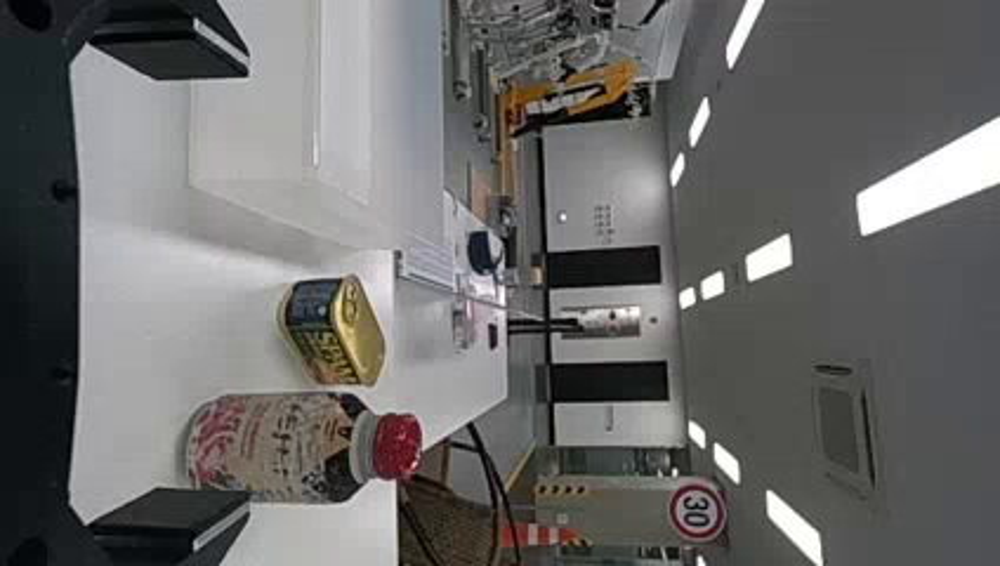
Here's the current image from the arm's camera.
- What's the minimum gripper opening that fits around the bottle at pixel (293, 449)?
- 5.9 cm
